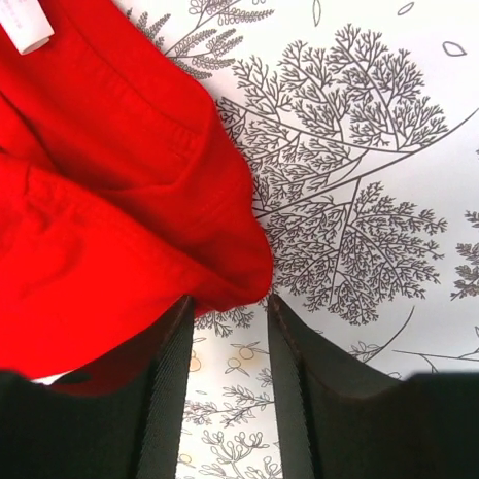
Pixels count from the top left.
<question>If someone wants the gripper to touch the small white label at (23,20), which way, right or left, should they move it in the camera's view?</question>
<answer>Left.</answer>
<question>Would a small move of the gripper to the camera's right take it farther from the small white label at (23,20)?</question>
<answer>Yes.</answer>
